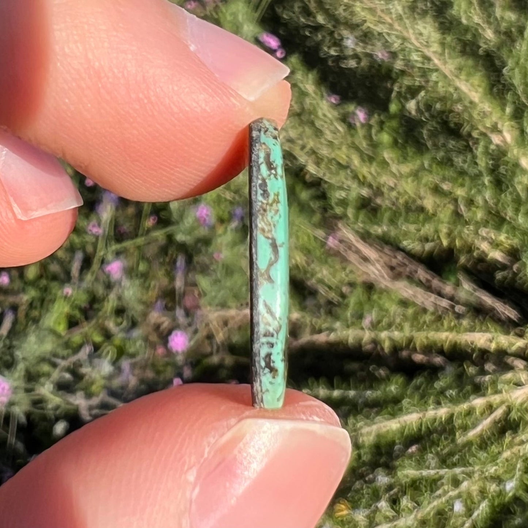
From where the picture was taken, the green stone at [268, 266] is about 0.07 metres away.
